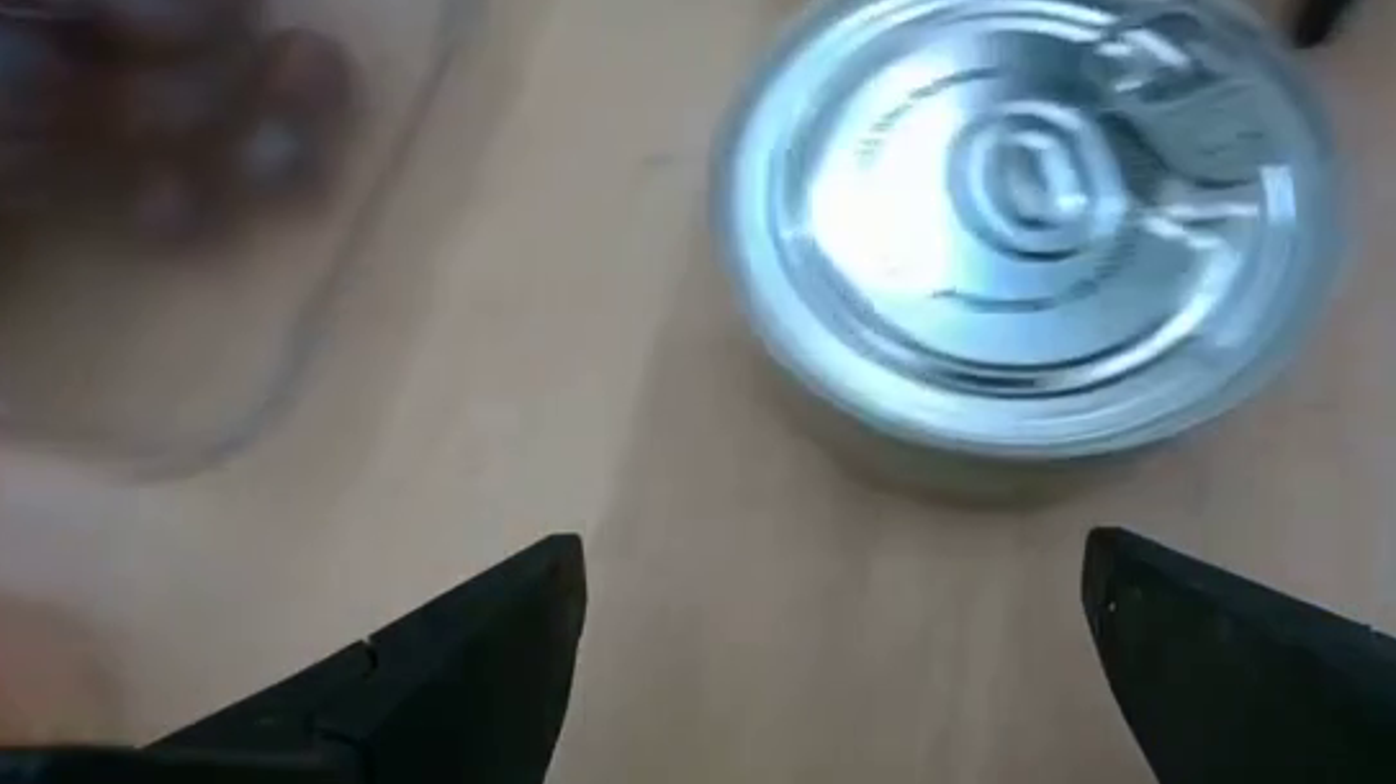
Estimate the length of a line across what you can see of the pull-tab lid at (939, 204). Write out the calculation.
True size: about 8.3 cm
Endpoints: (718, 204), (1335, 204)
Apparent size = 1335 - 718 = 617 px
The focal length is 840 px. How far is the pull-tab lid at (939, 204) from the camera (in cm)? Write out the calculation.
Depth = focal length * true size / apparent size = 840 * 8.3 / 617 = 11.3 cm
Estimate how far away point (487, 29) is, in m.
0.179
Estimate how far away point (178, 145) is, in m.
0.155
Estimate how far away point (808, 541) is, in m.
0.136
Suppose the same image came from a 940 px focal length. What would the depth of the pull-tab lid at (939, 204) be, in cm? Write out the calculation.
Depth = focal length * true size / apparent size = 940 * 8.3 / 617 = 12.6 cm
